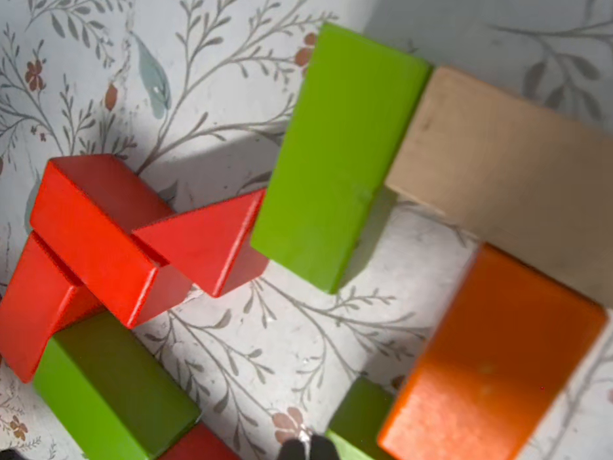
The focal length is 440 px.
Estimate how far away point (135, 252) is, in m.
0.147
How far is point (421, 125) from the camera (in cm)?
10.3
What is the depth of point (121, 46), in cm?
17.4
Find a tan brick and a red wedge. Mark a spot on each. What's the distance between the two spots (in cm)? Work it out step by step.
Tan brick: pixel (551, 189), depth ≈ 9.3 cm
Red wedge: pixel (210, 243), depth ≈ 13.5 cm
Gap in the image plane ≈ 8.3 cm
Depth gap = 13.5 − 9.3 = 4.2 cm
Total distance = √(gap in the image plane² + depth gap²) = √(8.3² + 4.2²) = 9.3 cm
